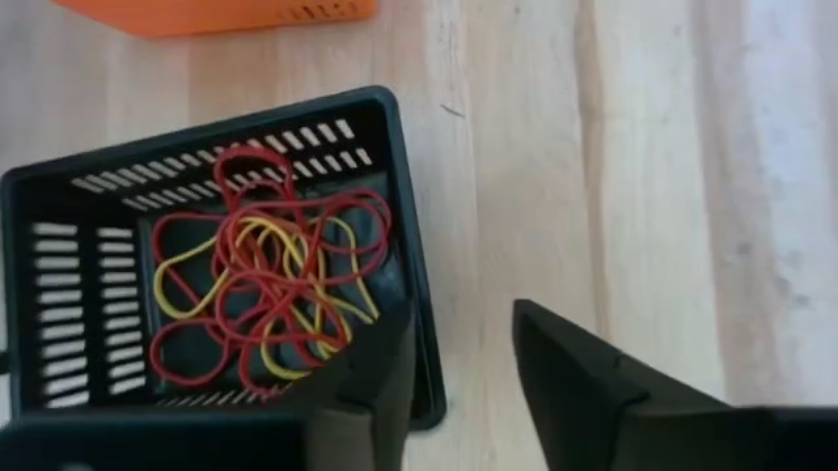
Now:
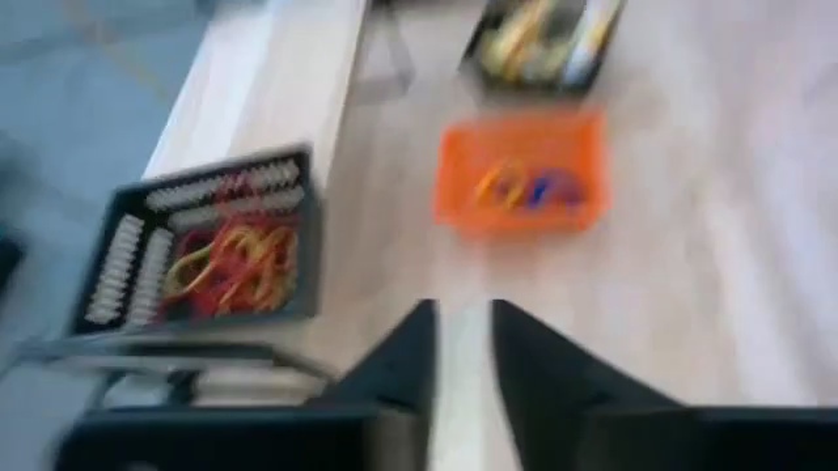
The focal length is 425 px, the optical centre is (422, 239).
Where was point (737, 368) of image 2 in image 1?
[568, 271]
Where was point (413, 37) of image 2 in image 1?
out of view
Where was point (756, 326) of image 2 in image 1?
[608, 194]
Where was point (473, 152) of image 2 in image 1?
out of view
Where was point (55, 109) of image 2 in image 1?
out of view
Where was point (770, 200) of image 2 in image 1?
out of view
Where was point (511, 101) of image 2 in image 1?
out of view
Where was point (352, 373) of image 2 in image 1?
on the gripper
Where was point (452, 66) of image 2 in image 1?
out of view
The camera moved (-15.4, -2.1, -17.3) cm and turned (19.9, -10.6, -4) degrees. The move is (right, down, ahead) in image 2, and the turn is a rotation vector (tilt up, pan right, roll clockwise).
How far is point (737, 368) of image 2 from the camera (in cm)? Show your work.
Same point in image 1: (568, 271)
Lens distortion: small
Without the rotation = (568, 271) rotated by (-19.9, 10.6, 4) degrees = (676, 457)
Disparity in y = 457 - 368 = 89 px
Pixels from centre = 457 - 239 = 218 px
Depth = (focal length * move down - pixels from centre * move ahead) / disparity = (425 * (-2.1) - 218 * (-17.3)) / 89 = (-892.5 - (-3771.4)) / 89 = 2878.9 / 89 = 32.3 cm
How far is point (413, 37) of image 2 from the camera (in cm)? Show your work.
Same point in image 1: out of view, so can't triangulate
Depth ≈ 62.5 cm
